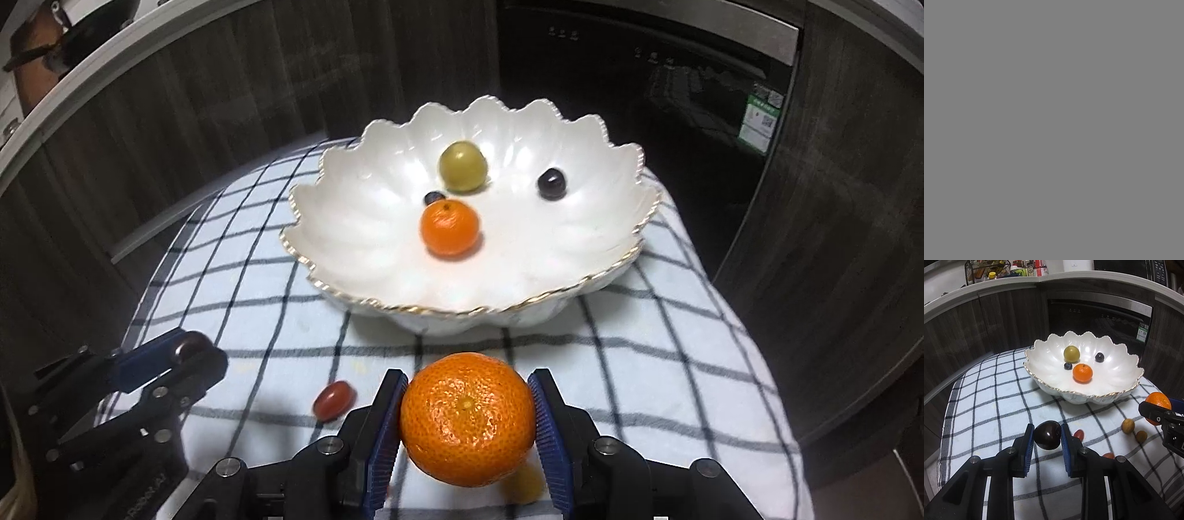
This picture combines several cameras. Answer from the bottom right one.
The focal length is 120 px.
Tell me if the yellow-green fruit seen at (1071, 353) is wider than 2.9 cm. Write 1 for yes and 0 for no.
1
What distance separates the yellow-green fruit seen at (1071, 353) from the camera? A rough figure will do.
About 32 cm.
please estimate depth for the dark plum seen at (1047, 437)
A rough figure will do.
About 10 cm.
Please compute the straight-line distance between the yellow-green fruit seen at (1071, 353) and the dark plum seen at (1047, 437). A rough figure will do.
About 28 cm.
